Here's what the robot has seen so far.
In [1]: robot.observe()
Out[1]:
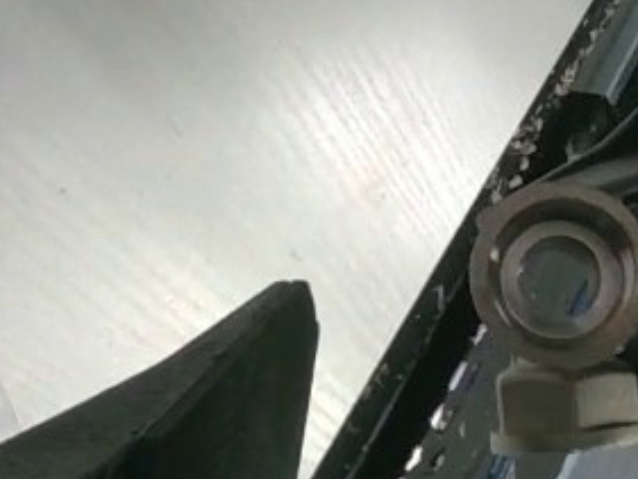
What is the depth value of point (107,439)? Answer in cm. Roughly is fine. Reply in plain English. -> The distance from the camera to point (107,439) is 9 centimetres.
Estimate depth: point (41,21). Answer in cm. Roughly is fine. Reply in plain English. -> The photo places point (41,21) at a depth of 22 centimetres.
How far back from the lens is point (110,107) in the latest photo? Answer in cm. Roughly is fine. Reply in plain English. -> The depth of point (110,107) in the latest photo is 24 centimetres.
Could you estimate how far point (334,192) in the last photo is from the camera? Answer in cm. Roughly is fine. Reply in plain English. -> The distance from the camera to point (334,192) in the last photo comes out to 30 centimetres.
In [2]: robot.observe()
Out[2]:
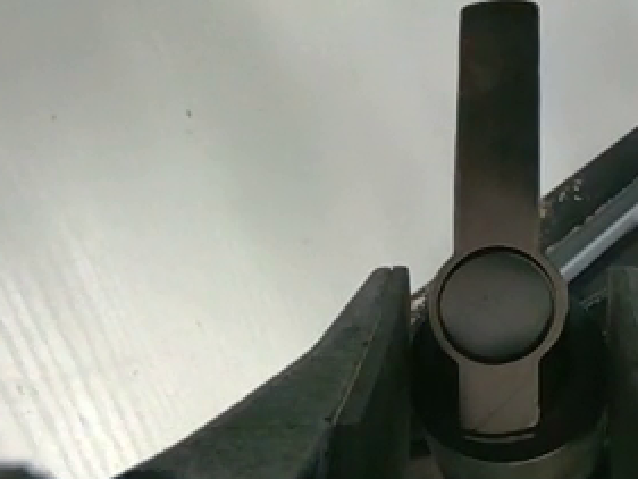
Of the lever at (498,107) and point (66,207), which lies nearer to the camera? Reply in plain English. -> Out of the lever at (498,107) and point (66,207), closest to the camera is the lever at (498,107).
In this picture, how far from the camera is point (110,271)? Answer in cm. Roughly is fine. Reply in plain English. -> The range from the camera to point (110,271) is 37 centimetres.
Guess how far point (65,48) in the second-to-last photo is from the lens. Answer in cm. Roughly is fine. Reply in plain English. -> Point (65,48) in the second-to-last photo has a depth from the camera of 22 centimetres.
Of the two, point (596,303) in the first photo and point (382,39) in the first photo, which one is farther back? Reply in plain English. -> Seen from the camera, of point (596,303) in the first photo and point (382,39) in the first photo the further one is point (382,39) in the first photo.
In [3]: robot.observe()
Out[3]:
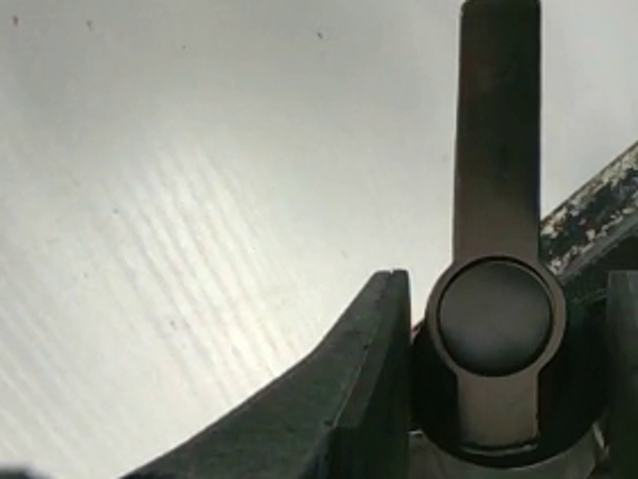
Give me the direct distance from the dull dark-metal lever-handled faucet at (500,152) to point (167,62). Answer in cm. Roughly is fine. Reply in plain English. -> The real-world distance between the dull dark-metal lever-handled faucet at (500,152) and point (167,62) is approximately 21 centimetres.
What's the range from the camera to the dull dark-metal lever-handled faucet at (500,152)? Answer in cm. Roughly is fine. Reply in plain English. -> From where the picture was taken, the dull dark-metal lever-handled faucet at (500,152) is about 14 centimetres away.
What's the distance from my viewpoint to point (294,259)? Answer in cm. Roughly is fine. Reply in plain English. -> Looking through the camera, point (294,259) is about 36 centimetres away.
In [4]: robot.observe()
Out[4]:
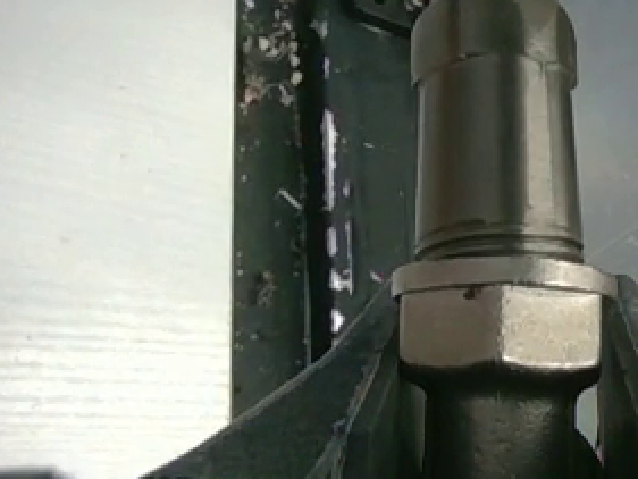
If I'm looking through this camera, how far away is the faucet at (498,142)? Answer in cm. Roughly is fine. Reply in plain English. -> The photo places the faucet at (498,142) at a depth of 11 centimetres.
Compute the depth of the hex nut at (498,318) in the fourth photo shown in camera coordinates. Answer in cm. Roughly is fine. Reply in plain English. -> The distance between the lens and the hex nut at (498,318) in the fourth photo shown is 10 centimetres.
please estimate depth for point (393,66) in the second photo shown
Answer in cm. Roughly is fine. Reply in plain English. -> The camera sees point (393,66) in the second photo shown at a depth of 43 centimetres.
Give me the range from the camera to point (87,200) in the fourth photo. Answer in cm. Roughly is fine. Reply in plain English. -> The distance from the camera to point (87,200) in the fourth photo comes out to 37 centimetres.
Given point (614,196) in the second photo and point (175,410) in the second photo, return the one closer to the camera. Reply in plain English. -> Of point (614,196) in the second photo and point (175,410) in the second photo, the camera is closer to point (175,410) in the second photo.
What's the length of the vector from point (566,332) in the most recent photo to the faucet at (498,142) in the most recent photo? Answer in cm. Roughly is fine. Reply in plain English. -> The distance separating point (566,332) in the most recent photo and the faucet at (498,142) in the most recent photo is roughly 2 centimetres.
